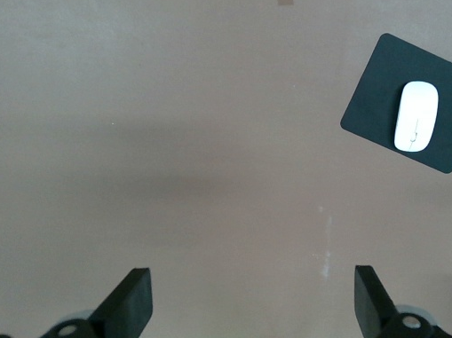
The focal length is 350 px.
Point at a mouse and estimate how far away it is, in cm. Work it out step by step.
Pixel: (420, 97)
Edge pixels: (411, 151), (422, 82)
Span in pixels = √((422 − 411)² + (151 − 82)²) = 70 px
Real span ≈ 10.9 cm
Distance from the camera = focal length × real span ÷ span in pixels = 350 × 10.9 ÷ 70 = 54.5 cm
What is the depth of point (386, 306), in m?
0.115
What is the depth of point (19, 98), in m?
0.564
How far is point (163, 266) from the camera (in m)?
0.622
